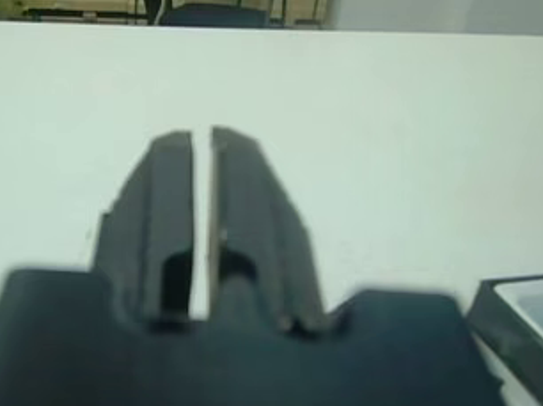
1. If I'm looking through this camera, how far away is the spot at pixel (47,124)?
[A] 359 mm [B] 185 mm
A
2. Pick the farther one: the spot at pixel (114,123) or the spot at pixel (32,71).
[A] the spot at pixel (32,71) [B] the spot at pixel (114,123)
A
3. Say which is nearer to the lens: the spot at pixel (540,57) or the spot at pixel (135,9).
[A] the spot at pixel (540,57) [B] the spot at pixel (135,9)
A
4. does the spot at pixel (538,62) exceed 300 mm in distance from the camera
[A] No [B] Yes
B
